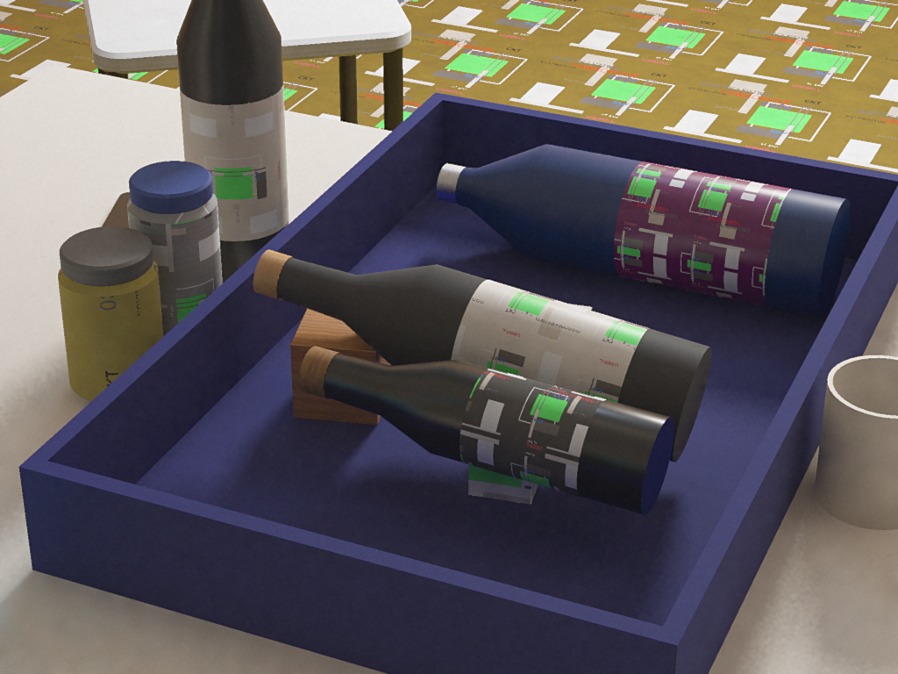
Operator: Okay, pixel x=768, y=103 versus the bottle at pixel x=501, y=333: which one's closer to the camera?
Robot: bottle at pixel x=501, y=333
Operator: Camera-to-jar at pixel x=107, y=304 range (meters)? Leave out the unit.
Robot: 1.27
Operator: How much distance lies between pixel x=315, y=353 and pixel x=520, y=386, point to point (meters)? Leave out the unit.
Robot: 0.14
